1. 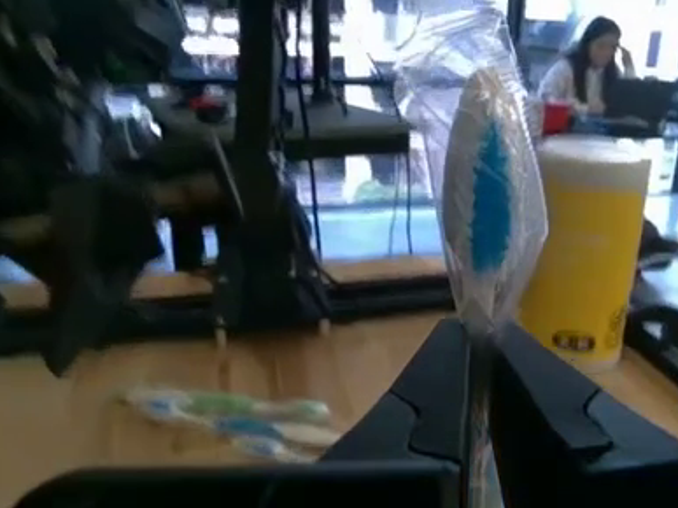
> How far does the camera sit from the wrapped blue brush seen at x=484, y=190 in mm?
89
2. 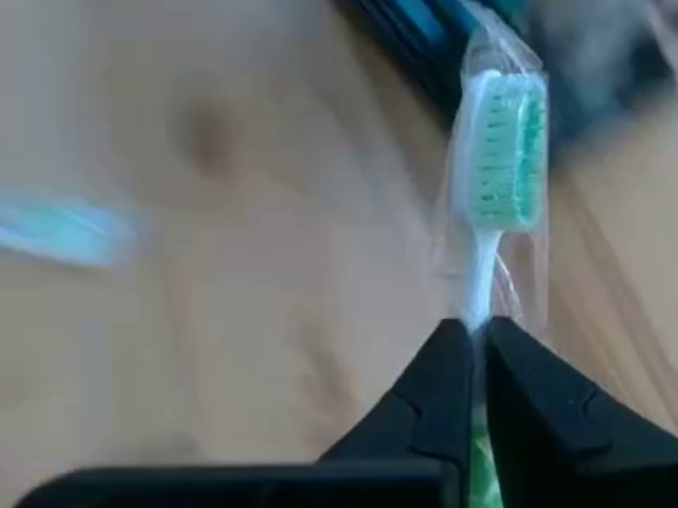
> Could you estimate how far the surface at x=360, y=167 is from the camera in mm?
205
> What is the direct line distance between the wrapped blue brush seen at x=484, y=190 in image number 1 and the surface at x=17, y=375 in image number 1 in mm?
581
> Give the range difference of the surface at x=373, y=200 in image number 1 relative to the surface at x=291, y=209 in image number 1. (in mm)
3080
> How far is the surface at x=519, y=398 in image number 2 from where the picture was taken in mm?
72
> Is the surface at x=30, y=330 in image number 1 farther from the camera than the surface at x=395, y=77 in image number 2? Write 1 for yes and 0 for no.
1
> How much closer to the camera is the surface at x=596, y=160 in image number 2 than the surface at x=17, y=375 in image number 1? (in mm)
379
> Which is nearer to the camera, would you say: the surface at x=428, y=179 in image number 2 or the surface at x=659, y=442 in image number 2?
surface at x=659, y=442 in image number 2
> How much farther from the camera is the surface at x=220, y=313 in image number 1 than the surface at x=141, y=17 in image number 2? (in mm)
364
